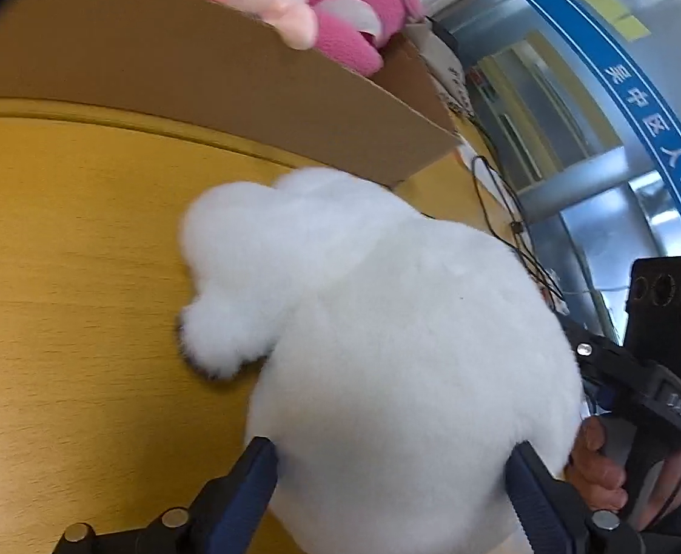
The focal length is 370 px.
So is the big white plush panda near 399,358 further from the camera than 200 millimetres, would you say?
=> no
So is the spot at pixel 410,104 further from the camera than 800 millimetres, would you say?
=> no
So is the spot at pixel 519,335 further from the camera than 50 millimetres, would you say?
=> yes
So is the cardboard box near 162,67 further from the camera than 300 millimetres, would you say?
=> no
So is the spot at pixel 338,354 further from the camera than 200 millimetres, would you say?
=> no
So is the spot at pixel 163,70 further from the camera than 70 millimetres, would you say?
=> yes
